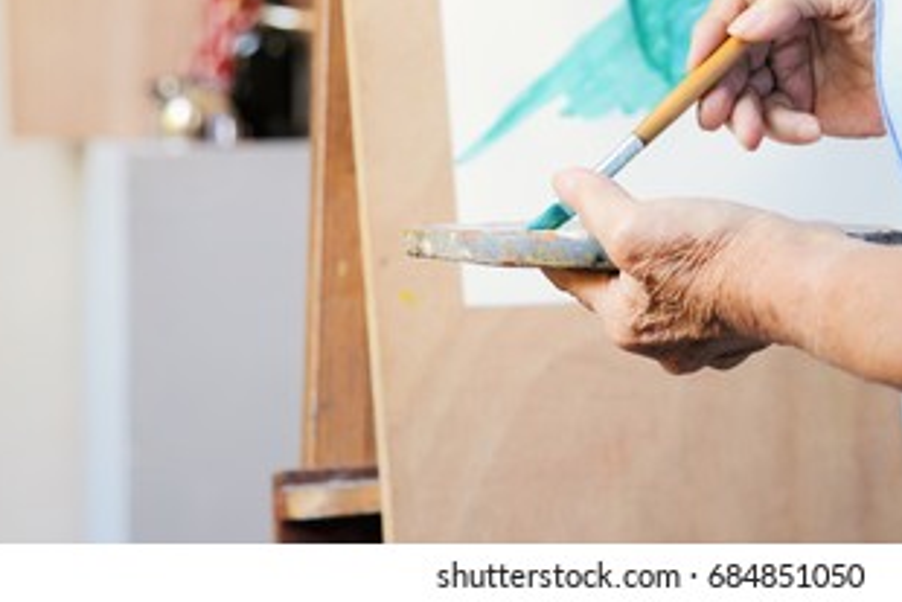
how much deeper in the frame is the dark object on shelf @ (272,74) than the artist's palette @ (539,242)
A rough figure will do. Answer in a sentence.
Relative to the artist's palette @ (539,242), the dark object on shelf @ (272,74) is further back by 2.1 m.
how much deeper in the frame is point (10,213) than the paintbrush @ (688,91)
A rough figure will do. Answer in a sentence.
Relative to the paintbrush @ (688,91), point (10,213) is further back by 1.8 m.
how much deeper in the frame is point (248,269) than point (696,437)
A rough figure will do. Answer in a sentence.
Relative to point (696,437), point (248,269) is further back by 1.1 m.
Estimate depth: point (7,332). A rough figure will do. Answer in a sentence.
From where the picture was taken, point (7,332) is about 3.7 m away.
Estimate how far the artist's palette @ (539,242) lies from the paintbrush @ (688,91) in the physical scene. A rough figure will do. Answer in a sentence.
As the crow flies, the paintbrush @ (688,91) to the artist's palette @ (539,242) is 0.3 m.
